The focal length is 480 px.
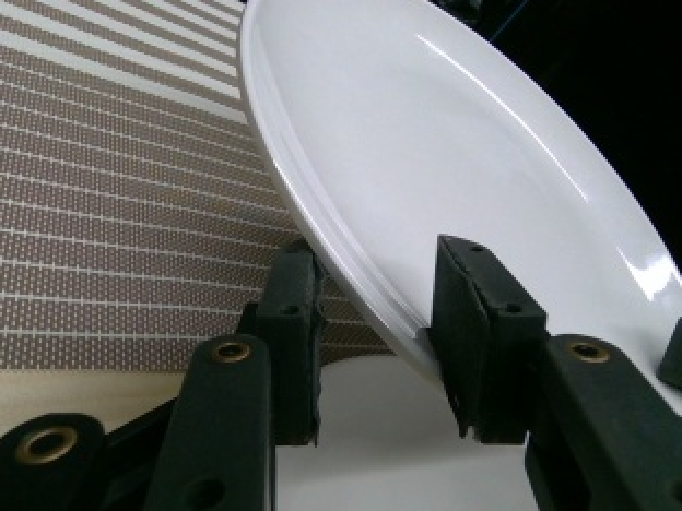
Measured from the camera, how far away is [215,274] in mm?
204

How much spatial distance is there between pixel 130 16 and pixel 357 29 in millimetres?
163

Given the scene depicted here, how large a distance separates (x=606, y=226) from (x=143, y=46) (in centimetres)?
26.2

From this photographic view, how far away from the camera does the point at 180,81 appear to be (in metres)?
0.268

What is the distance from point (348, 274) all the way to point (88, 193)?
0.470 ft

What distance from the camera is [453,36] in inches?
8.87

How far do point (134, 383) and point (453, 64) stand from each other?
19.2 centimetres

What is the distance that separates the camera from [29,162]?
18.4 centimetres

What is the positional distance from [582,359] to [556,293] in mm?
126

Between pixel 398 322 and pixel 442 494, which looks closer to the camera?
pixel 398 322

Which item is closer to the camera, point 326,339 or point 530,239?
point 530,239

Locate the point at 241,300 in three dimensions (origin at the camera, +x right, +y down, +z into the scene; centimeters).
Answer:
(-4.3, 1.9, 20.4)

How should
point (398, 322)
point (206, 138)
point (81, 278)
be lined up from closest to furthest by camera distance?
point (398, 322), point (81, 278), point (206, 138)

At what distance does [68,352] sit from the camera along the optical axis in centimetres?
15.3

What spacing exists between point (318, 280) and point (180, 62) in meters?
0.234

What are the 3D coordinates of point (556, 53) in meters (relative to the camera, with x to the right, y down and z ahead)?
(0.704, -0.662, 1.546)

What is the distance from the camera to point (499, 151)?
0.216m

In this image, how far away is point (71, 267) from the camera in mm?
169

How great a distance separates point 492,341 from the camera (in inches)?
2.92

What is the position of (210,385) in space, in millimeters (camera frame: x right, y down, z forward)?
(-18, 18, 64)

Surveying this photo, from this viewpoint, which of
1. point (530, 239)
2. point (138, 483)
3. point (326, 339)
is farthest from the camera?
point (326, 339)

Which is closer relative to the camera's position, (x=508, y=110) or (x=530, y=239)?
(x=530, y=239)

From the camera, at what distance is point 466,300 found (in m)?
0.083
